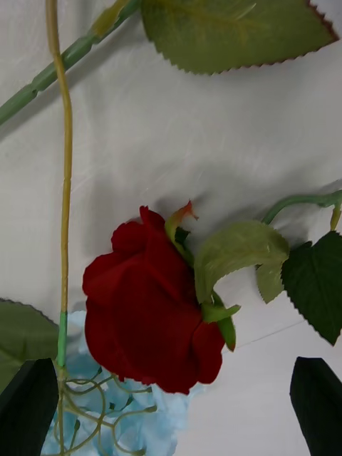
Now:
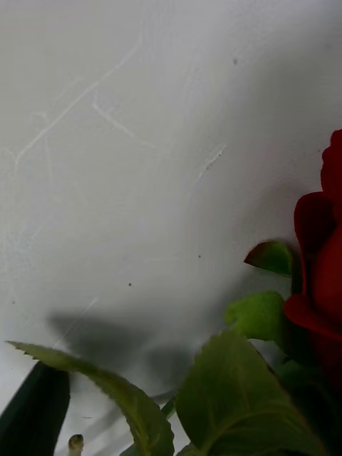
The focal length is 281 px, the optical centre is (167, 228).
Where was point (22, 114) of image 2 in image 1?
out of view
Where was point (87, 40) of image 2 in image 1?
out of view
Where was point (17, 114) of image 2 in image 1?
out of view
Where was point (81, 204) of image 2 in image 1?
out of view
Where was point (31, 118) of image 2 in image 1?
out of view
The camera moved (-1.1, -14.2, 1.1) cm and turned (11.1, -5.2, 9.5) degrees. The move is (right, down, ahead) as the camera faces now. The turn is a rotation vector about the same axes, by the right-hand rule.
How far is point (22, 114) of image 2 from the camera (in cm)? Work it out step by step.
In image 1: out of view, so can't triangulate
Estimated depth: about 6.6 cm
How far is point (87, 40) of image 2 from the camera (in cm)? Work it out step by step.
In image 1: out of view, so can't triangulate
Estimated depth: about 6.0 cm
